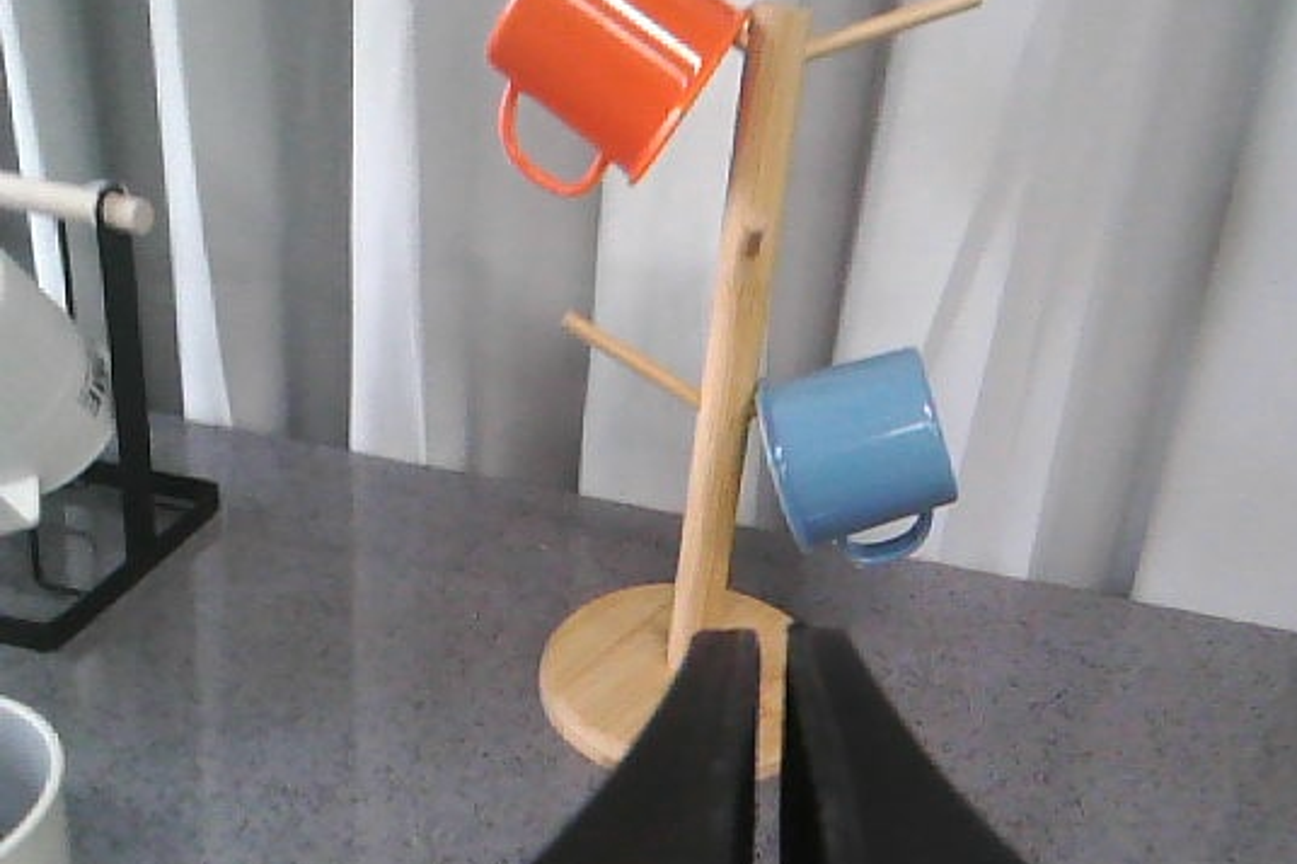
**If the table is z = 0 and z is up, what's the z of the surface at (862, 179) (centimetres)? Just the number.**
19.9

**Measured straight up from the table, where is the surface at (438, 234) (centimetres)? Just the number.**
13.8

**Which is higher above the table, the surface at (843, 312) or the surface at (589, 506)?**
surface at (843, 312)

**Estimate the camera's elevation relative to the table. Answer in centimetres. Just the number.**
33.6

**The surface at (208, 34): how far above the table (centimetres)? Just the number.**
22.1

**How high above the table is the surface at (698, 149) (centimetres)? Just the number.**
20.4

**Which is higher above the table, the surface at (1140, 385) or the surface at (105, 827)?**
surface at (1140, 385)

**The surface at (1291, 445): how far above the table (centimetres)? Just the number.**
10.8

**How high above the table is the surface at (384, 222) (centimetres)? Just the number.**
14.2

